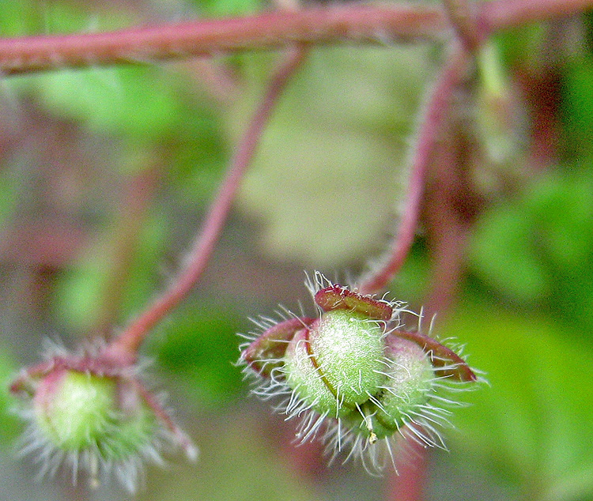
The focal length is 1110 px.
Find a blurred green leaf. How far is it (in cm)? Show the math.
Position in the image: (334, 154)
Edges: (289, 258), (381, 48)
Apparent span = √((381 − 289)² + (258 − 48)²) = 229 px
Real span ≈ 1.0 cm
Depth = focal length × real span ÷ apparent span = 1110 × 1.0 ÷ 229 = 4.8 cm
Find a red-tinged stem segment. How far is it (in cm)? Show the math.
Position in the image: (214, 213)
Edges: (134, 353), (302, 47)
Apparent span = √((302 − 134)² + (353 − 47)²) = 349 px
Real span ≈ 1.1 cm
Depth = focal length × real span ÷ apparent span = 1110 × 1.1 ÷ 349 = 3.5 cm
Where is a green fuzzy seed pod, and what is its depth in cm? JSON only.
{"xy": [91, 414], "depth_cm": 3.2}
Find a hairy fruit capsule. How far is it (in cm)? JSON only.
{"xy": [356, 374], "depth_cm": 2.7}
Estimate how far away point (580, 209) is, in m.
0.042
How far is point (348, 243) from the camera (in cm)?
4.9
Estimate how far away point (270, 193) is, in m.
0.051
